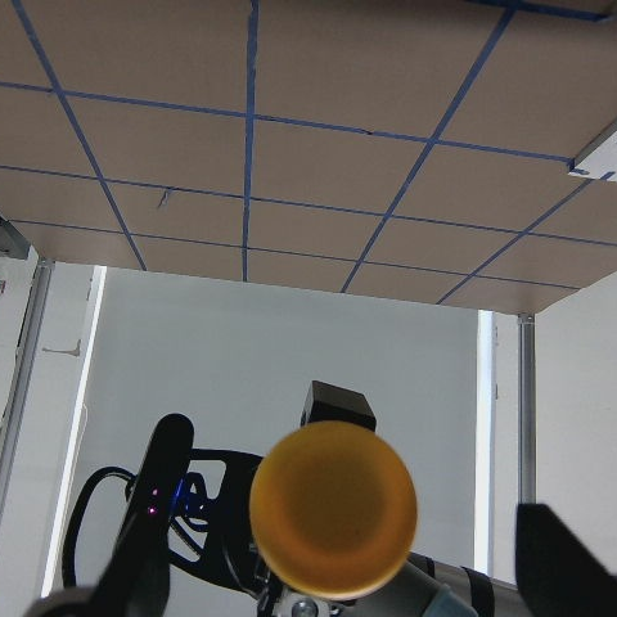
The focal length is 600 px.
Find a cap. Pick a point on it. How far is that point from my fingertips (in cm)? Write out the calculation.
Where the fingertips would meet: pixel (338, 523), depth ≈ 16.0 cm
Cap: pixel (333, 508), depth ≈ 16.6 cm
Forward = object depth - fingertip depth = 16.6 - 16.0 = 0.6 cm
Right of the fingertips ≈ -0.1 cm
Down from the fingertips ≈ -0.2 cm
Straight-line distance = √(forward² + right² + down²) = √(0.6² + (-0.1)² + (-0.2)²) = 0.6 cm
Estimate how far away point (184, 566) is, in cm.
31.6
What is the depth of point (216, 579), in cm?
31.5
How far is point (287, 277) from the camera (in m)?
1.372
